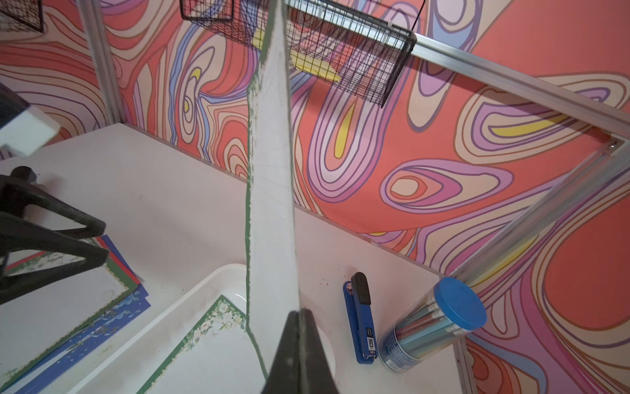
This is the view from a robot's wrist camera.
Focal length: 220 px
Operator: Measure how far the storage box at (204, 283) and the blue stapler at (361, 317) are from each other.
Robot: Roughly 30.6 centimeters.
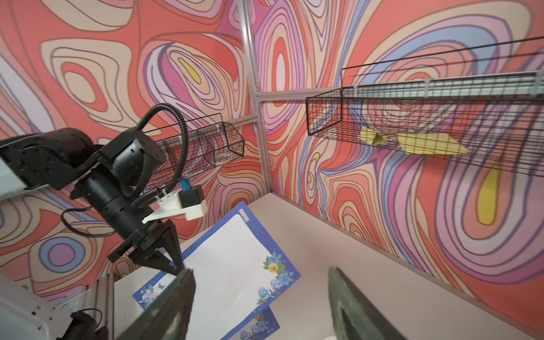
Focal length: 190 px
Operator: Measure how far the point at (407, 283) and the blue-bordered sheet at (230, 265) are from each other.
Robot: Roughly 49.4 centimeters.
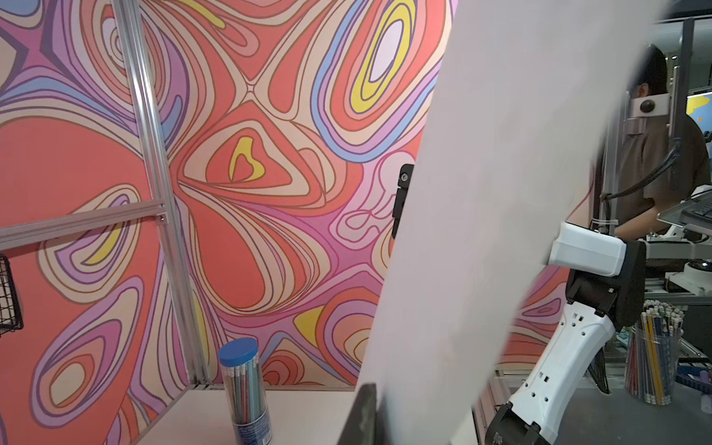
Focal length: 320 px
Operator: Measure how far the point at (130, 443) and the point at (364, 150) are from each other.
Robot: Roughly 80.2 centimeters.
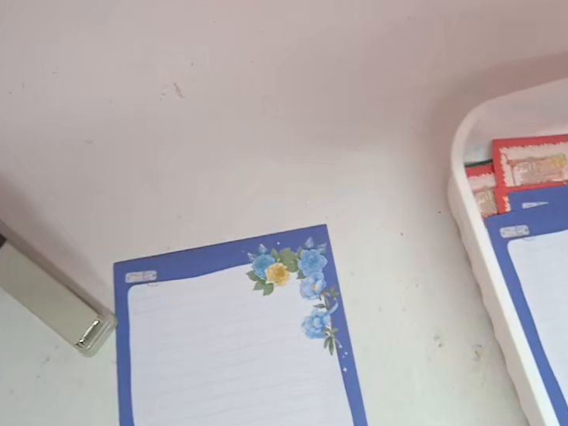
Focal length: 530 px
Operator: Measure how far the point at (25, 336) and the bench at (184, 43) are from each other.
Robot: Roughly 26.6 centimeters.
